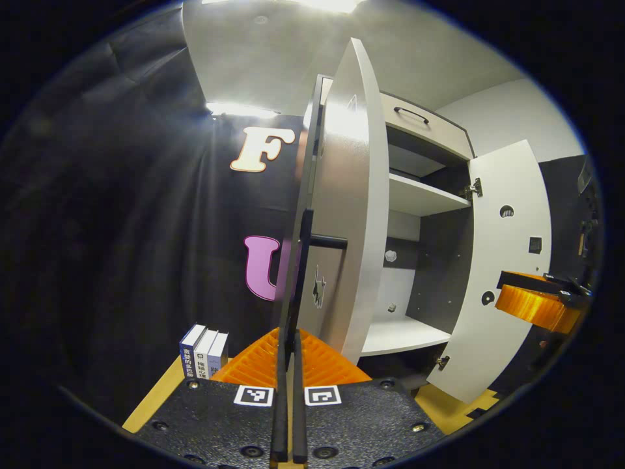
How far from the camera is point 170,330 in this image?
622 millimetres

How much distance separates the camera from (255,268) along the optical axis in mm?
862

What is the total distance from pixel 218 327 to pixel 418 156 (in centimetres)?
108.5

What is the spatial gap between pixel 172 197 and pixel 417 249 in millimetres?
997

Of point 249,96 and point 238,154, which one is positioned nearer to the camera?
point 238,154

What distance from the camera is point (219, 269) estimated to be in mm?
816

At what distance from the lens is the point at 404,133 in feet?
1.464

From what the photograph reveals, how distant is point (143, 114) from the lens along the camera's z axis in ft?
1.247

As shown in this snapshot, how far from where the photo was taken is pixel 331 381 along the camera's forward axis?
7.4 centimetres

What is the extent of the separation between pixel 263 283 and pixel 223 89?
1502mm

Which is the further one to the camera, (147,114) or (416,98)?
(416,98)

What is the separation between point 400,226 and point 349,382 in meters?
0.761

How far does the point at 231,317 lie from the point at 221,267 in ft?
0.851

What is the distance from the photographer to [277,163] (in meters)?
0.942

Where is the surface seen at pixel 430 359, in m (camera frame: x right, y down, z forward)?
(0.403, 0.458, 0.484)

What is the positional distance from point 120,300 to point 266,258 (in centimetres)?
62.0

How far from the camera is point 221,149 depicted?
89.8cm

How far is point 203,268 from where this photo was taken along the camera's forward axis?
2.626 ft

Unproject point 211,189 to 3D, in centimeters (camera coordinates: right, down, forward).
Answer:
(-46.2, -24.1, 85.9)

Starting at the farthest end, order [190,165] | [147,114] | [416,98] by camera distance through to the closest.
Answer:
[416,98] > [190,165] > [147,114]

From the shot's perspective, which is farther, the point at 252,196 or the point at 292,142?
the point at 292,142

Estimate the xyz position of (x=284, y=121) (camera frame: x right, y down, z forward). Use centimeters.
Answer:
(-13.6, -71.5, 99.7)

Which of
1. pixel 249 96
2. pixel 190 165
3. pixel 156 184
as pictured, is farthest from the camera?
pixel 249 96
